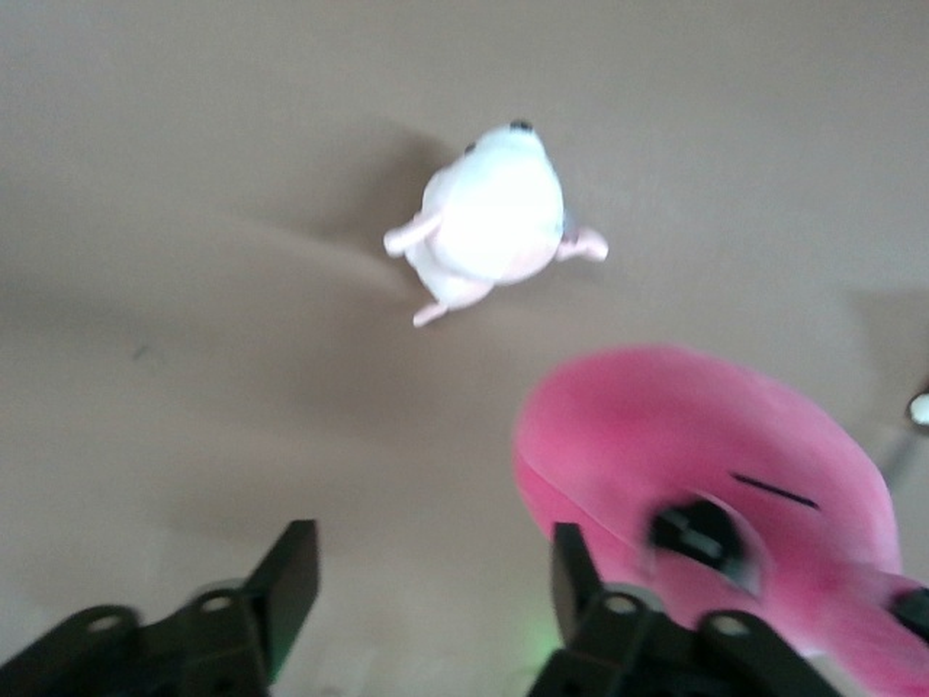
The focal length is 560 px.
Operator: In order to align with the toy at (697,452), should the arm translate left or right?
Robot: Right
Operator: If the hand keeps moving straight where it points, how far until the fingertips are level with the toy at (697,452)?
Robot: 14.0 cm
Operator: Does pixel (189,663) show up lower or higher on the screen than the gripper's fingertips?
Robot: Lower
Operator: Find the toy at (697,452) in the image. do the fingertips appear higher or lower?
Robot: Lower
